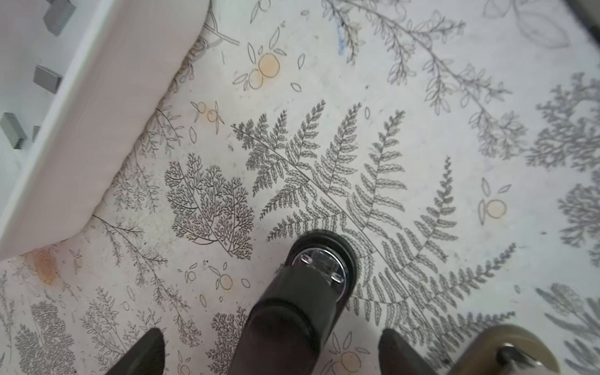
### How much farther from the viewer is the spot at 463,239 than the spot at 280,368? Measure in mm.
42 millimetres

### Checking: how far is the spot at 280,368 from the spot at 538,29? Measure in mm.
155 millimetres

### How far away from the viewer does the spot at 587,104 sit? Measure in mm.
118 millimetres

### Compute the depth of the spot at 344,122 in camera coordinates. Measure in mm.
141 millimetres

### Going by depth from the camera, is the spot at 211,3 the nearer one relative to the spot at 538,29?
no

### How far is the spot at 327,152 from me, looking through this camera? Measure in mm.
145 millimetres

